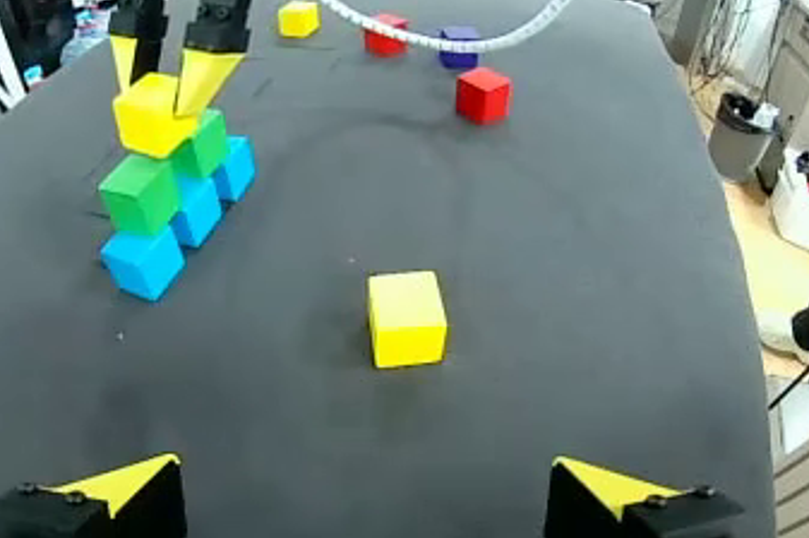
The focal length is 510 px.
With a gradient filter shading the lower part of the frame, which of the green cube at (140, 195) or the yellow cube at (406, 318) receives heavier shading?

the yellow cube

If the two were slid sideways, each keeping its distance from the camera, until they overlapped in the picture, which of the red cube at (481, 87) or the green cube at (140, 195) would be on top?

the green cube

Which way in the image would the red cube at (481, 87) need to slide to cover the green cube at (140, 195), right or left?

left

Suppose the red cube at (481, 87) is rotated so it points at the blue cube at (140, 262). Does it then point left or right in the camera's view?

left

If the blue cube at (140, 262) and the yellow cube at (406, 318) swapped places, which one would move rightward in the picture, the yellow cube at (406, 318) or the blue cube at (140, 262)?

the blue cube

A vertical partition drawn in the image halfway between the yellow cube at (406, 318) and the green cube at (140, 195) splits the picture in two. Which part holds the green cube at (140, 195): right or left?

left

